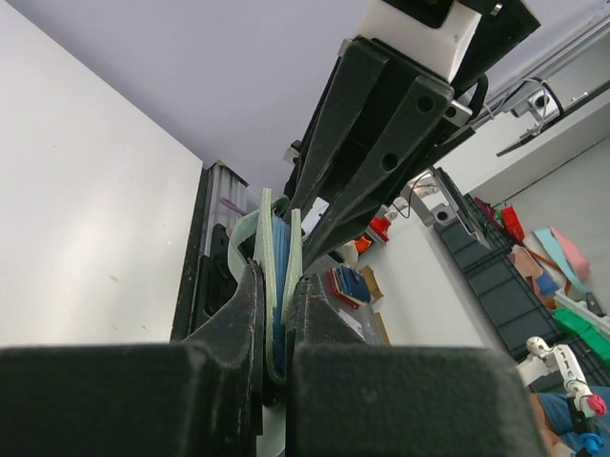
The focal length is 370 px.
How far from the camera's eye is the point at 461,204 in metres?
0.726

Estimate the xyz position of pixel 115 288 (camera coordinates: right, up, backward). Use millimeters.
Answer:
(-221, -64, -428)

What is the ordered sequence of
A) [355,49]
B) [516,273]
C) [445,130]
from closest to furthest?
[355,49] < [445,130] < [516,273]

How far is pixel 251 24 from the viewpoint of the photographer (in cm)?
65.4

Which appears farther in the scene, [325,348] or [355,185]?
[355,185]

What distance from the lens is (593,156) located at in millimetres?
2618

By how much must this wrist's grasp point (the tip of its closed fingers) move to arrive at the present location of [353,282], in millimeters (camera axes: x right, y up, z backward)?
(120, -104, -787)

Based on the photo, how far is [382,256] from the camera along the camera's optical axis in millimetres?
3241

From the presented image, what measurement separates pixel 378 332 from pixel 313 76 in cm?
66.1

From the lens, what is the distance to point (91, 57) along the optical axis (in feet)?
2.148

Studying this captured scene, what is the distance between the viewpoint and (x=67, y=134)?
0.505 meters

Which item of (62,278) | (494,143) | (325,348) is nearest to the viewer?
(325,348)

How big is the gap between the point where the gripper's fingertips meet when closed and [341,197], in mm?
63

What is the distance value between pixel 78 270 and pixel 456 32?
16.34 inches

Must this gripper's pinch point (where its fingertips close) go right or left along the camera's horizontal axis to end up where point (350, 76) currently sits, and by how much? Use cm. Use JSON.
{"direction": "right", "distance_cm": 2.8}

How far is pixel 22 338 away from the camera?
12.64 inches

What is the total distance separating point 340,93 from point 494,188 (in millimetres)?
2991

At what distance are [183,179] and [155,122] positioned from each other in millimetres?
163

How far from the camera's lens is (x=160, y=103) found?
724 millimetres

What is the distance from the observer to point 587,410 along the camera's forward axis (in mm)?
657

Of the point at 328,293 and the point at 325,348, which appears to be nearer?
the point at 325,348

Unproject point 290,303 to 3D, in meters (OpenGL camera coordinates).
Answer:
(-0.005, -0.020, -0.109)

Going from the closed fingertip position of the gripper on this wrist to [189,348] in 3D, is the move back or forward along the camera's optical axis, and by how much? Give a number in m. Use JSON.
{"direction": "back", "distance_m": 0.112}

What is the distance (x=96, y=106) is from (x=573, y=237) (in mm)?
2775

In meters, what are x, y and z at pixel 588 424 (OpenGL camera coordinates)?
(0.496, -0.337, -0.652)

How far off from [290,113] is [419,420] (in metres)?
0.788

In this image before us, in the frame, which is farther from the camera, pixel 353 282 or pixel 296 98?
pixel 353 282
